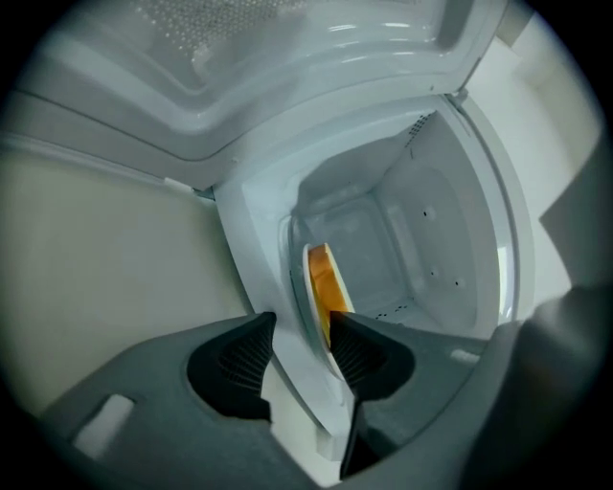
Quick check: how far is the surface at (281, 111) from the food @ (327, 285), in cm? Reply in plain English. From the surface at (281, 111) to the food @ (327, 285) it is 13.4 cm.
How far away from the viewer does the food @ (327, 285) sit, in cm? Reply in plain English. The food @ (327, 285) is at a depth of 12.7 cm.
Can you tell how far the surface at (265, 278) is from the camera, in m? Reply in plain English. In this image, the depth of the surface at (265, 278) is roughly 0.106 m.
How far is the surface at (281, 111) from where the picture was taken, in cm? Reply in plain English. From where the picture was taken, the surface at (281, 111) is about 6.5 cm away.
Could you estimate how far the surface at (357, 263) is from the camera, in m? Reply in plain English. Looking through the camera, the surface at (357, 263) is about 0.341 m away.
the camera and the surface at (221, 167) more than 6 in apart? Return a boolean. false
